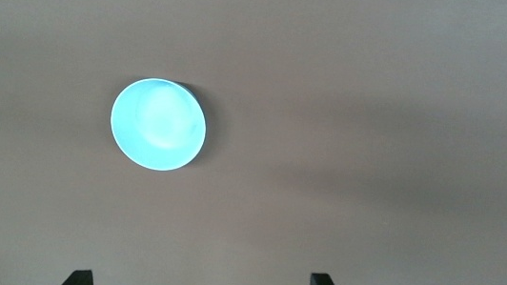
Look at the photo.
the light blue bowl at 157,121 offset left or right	3.2 inches left
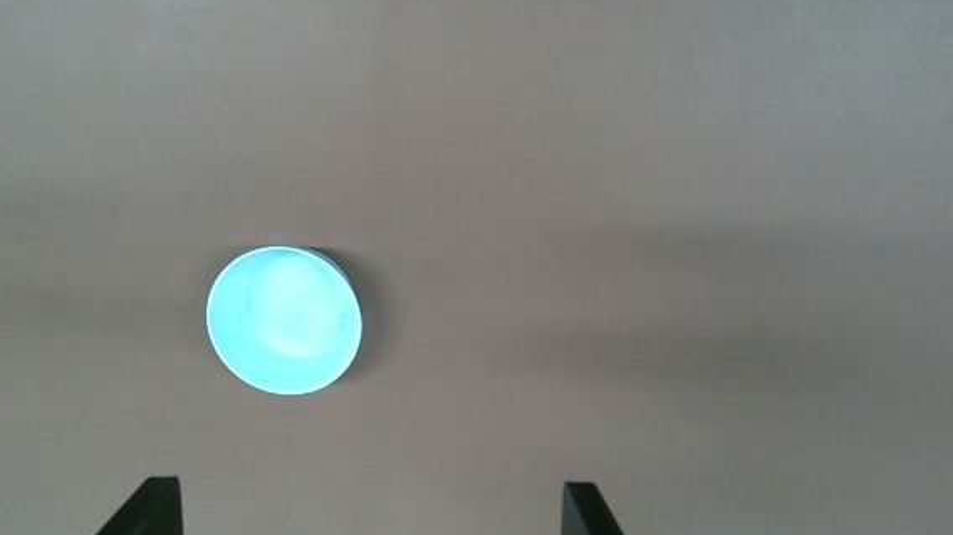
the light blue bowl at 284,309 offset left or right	3.8 inches left
